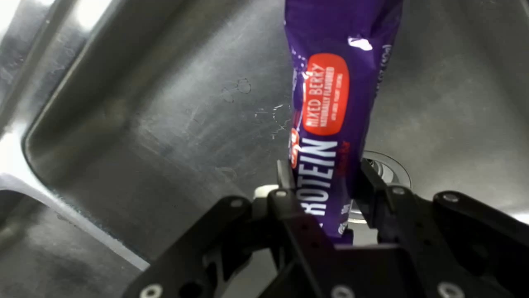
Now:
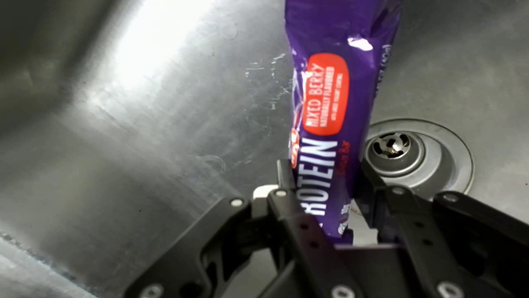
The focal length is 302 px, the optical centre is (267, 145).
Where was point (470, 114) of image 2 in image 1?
[407, 150]
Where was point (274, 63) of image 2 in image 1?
[275, 110]
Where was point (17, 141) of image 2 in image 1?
[97, 157]
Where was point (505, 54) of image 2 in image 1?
[426, 115]
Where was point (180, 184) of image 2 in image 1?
[201, 186]
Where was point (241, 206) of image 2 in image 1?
on the gripper
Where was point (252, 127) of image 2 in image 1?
[257, 150]
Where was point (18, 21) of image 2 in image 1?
[107, 81]
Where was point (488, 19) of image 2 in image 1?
[414, 94]
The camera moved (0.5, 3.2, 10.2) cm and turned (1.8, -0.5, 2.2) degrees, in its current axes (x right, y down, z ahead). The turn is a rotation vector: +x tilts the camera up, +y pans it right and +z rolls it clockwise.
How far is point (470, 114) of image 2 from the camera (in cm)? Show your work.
Same point in image 1: (407, 150)
Lens distortion: small
With the camera's turn undone = (407, 150) rotated by (-1.8, 0.5, -2.2) degrees = (411, 154)
Shift in x = 411 - 470 = -59 px
Pixels from centre = 411 - 267 = 144 px
Depth = (focal length × move right - pixels from centre × move ahead) / shift = (302 × 0.5 - 144 × 10.2) / (-59) = (151 - 1468.8) / (-59) = -1317.8 / (-59) = 22.3 cm
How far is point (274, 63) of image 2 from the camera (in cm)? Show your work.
Same point in image 1: (275, 110)
Lens distortion: small
With the camera's turn undone = (275, 110) rotated by (-1.8, 0.5, -2.2) degrees = (276, 119)
Shift in y = 119 - 63 = 56 px
Pixels from centre = 119 - 145 = -26 px
Depth = (focal length × move down - pixels from centre × move ahead) / shift = (302 × 3.2 - (-26) × 10.2) / 56 = (966.4 - (-265.2)) / 56 = 1231.6 / 56 = 22.0 cm
